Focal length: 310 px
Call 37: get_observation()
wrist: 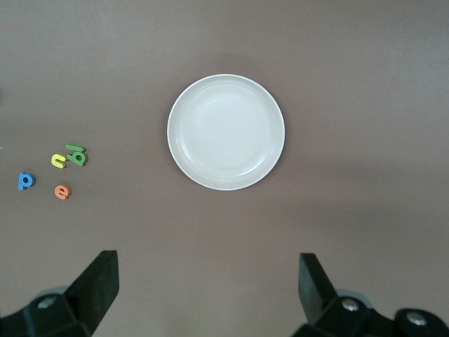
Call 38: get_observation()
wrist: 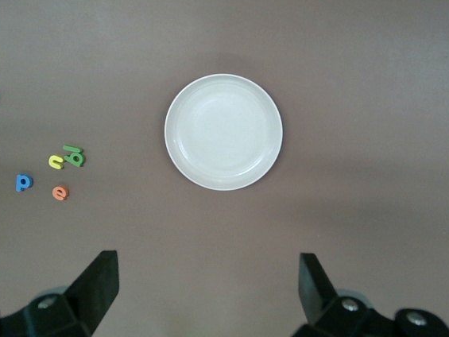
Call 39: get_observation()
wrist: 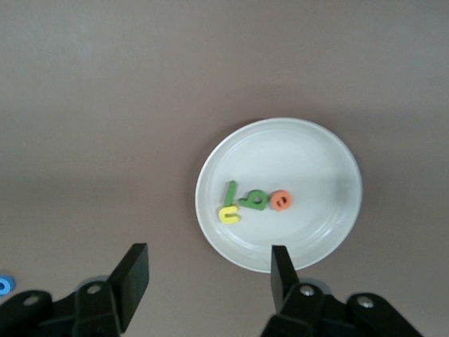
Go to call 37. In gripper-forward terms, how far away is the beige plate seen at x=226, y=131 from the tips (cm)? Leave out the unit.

38.2

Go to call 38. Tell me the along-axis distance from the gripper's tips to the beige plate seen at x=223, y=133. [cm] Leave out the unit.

38.1

